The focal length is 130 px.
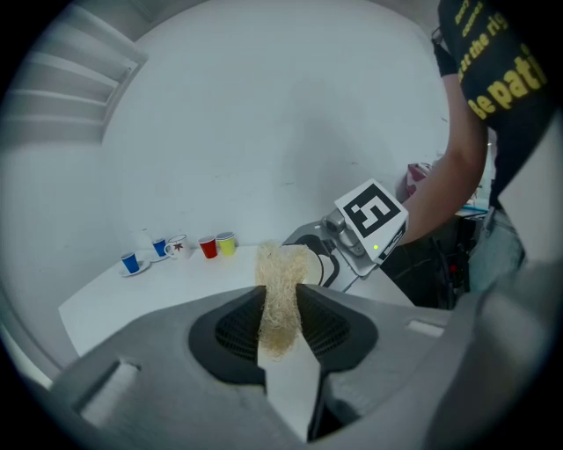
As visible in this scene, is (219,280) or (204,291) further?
(219,280)

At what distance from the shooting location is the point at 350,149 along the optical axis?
455 mm

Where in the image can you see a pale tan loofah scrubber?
(279, 293)

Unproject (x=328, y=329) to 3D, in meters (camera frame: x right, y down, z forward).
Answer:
(0.027, 0.060, 0.061)

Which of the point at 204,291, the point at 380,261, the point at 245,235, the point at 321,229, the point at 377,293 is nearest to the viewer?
the point at 380,261

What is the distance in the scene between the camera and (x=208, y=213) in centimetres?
54.7

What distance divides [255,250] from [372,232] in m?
0.468

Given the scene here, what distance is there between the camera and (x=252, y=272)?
0.401 metres

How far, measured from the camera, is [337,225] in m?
0.163

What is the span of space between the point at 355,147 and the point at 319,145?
0.503ft

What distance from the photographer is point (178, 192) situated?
1.708 ft

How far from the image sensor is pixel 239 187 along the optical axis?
20.20 inches

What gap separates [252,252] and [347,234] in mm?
422

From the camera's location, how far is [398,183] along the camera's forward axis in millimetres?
481

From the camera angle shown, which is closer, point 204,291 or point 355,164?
point 204,291

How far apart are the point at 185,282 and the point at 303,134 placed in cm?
67.4

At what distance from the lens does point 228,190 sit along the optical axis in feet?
1.698

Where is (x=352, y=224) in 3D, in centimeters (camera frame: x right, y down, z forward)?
(8.7, 0.2, 14.9)
